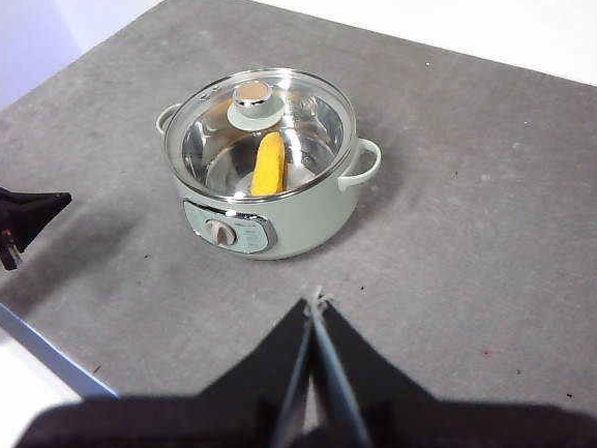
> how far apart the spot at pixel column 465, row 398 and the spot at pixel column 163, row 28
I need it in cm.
90.0 cm.
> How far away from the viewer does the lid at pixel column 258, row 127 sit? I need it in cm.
53.7 cm.
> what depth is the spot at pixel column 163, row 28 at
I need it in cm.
98.9 cm.
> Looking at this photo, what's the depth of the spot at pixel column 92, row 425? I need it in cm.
5.4 cm.
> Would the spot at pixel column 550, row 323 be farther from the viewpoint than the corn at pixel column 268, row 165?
Nope.
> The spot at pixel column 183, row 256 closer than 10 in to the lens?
Nope.
